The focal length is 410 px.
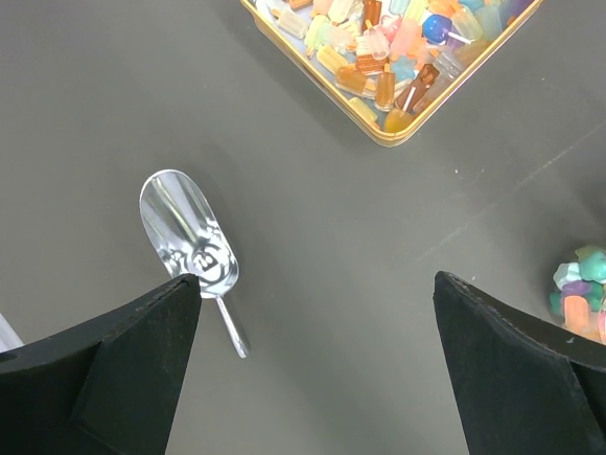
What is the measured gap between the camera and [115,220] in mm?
404

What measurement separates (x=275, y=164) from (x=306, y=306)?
0.13 metres

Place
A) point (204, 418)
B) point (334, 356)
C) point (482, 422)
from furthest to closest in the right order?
point (204, 418), point (334, 356), point (482, 422)

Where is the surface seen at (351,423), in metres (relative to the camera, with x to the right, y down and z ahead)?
(0.045, 0.182, 0.375)

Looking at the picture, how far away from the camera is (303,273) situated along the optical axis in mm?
374

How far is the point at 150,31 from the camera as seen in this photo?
385mm

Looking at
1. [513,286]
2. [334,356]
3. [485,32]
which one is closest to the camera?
[485,32]

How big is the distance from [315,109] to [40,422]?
33.1 cm

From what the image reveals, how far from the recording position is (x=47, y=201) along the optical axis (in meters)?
0.42

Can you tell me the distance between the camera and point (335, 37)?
34.6 centimetres

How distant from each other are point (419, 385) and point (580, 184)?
219 millimetres

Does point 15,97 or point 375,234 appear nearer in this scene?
point 375,234

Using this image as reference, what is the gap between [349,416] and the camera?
375 millimetres

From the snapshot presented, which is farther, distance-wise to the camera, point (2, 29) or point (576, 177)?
point (2, 29)

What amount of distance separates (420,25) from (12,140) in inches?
16.14

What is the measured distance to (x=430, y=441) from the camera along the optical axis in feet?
1.20

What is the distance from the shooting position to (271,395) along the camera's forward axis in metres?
0.39

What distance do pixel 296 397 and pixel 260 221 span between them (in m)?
0.17

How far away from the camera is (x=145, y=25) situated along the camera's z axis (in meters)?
0.39

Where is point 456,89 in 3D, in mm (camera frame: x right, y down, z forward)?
(125, -113, 330)

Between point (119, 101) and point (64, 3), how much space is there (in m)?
0.11

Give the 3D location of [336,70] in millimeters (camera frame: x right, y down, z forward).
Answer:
(29, -133, 346)

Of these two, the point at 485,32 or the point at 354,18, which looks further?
the point at 354,18
